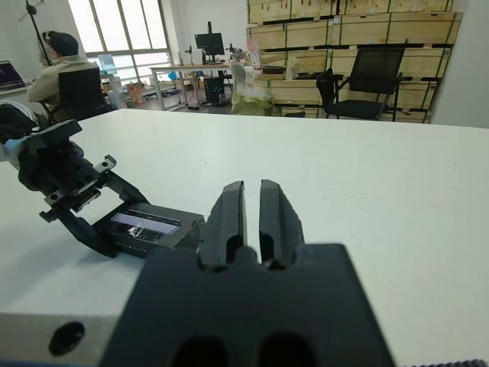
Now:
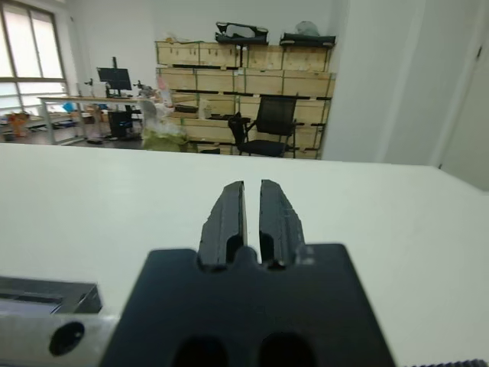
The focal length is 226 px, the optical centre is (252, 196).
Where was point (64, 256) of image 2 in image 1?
[176, 200]
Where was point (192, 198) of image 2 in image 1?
[272, 161]
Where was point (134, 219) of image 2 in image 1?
[224, 176]
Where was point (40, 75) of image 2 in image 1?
[150, 46]
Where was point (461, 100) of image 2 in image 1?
out of view
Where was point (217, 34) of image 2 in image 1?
out of view
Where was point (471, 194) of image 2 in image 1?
out of view
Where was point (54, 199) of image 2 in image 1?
[167, 157]
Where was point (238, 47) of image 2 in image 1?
out of view
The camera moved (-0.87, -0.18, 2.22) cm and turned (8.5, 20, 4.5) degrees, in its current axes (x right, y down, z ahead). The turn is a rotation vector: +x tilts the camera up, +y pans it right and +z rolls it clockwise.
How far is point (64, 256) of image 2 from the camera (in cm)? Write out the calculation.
Same point in image 1: (176, 200)
Lens distortion: small
Without the rotation = (176, 200) rotated by (-8.5, -20, -4.5) degrees = (71, 250)
Disparity in x = 71 − 64 = 7 px, too small to triangulate
Depth ≈ 24.8 cm
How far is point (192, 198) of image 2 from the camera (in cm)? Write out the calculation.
Same point in image 1: (272, 161)
Lens distortion: small
Without the rotation = (272, 161) rotated by (-8.5, -20, -4.5) degrees = (190, 196)
Disparity in x = 190 − 192 = -2 px, too small to triangulate
Depth ≈ 40.3 cm
